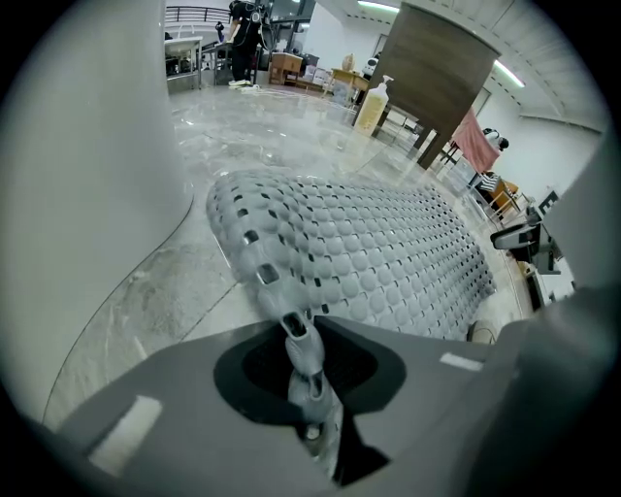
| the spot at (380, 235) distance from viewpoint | 193 mm |
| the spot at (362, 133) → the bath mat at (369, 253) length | 733 mm |
